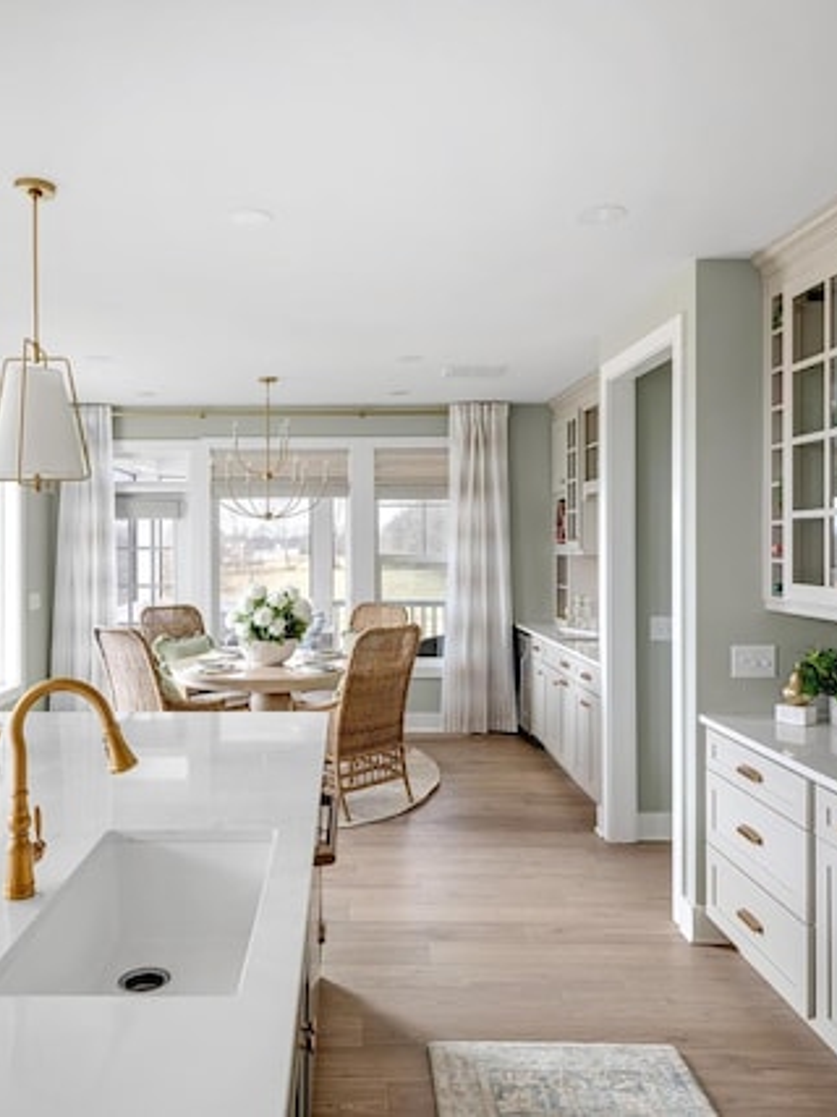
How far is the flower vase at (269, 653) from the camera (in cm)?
488.7
